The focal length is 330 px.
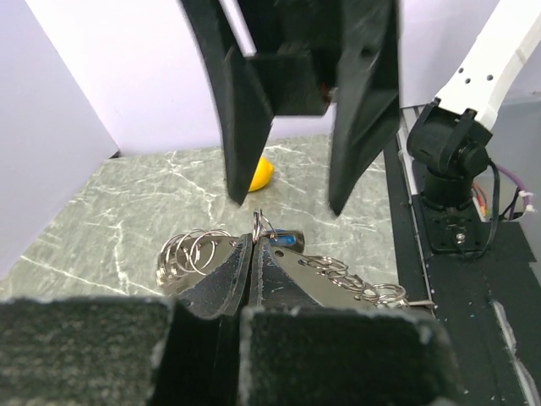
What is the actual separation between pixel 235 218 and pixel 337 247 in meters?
0.19

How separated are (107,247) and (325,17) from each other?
580 millimetres

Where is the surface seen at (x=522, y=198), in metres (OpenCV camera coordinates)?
(0.355, -0.009, 0.458)

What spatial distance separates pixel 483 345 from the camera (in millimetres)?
342

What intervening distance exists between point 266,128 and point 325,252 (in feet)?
0.98

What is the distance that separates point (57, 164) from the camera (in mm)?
746

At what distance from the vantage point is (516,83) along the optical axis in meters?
0.63

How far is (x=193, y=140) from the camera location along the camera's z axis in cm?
85.4

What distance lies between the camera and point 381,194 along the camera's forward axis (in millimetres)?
540

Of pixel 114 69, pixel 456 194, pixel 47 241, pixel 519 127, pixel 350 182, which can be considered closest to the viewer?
pixel 350 182

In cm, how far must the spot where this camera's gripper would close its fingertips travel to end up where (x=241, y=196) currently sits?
6.2

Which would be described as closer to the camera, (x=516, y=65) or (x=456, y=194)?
(x=516, y=65)

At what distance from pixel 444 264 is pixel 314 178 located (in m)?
0.27

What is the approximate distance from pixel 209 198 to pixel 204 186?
0.142ft

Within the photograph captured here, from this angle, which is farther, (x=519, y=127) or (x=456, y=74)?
(x=519, y=127)

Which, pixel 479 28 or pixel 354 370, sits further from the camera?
pixel 479 28

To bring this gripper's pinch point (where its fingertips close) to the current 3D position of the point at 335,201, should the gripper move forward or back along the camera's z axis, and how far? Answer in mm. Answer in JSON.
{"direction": "forward", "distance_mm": 23}

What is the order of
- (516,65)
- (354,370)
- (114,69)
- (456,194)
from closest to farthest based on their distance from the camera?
(354,370) < (516,65) < (456,194) < (114,69)

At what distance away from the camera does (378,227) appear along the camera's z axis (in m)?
0.49

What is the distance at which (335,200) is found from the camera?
17.1 cm

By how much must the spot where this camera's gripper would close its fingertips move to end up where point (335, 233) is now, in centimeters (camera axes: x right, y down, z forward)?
(10.6, 2.5, 35.6)

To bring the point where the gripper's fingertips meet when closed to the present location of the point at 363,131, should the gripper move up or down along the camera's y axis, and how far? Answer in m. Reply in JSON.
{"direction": "up", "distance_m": 0.056}

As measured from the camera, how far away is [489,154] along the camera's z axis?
0.54m

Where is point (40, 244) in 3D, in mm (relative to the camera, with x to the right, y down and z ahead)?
(-470, 80, 671)

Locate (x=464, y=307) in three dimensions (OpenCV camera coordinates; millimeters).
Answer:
(223, 117, 374)

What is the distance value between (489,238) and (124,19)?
2.487 feet

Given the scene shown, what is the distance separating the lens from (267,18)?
18.7cm
